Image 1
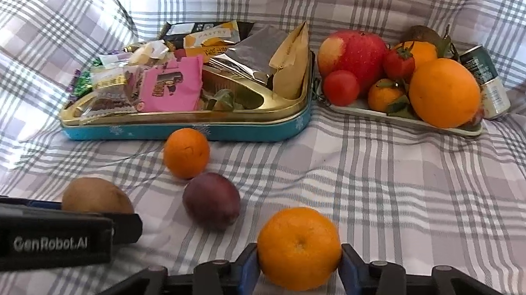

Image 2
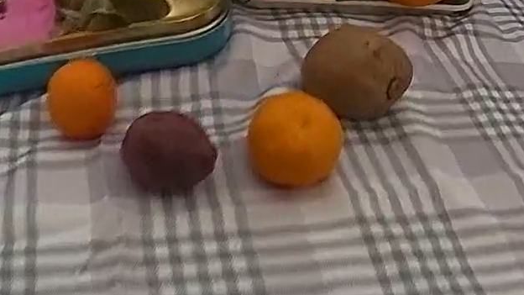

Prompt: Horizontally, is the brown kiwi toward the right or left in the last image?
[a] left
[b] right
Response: [b]

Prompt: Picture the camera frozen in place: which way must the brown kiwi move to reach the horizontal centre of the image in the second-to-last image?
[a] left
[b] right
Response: [b]

